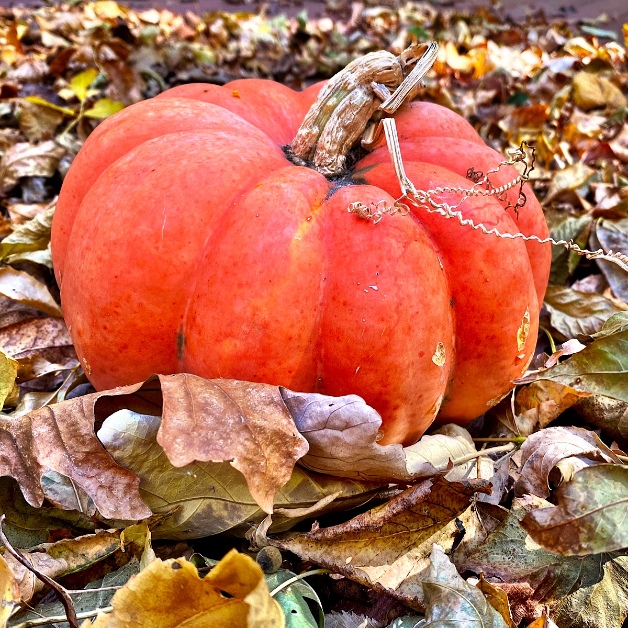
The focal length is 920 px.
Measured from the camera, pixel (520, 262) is 0.437 metres away.
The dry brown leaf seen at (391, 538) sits 0.391 metres from the camera.
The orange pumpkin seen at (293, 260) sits 0.399 metres from the camera.
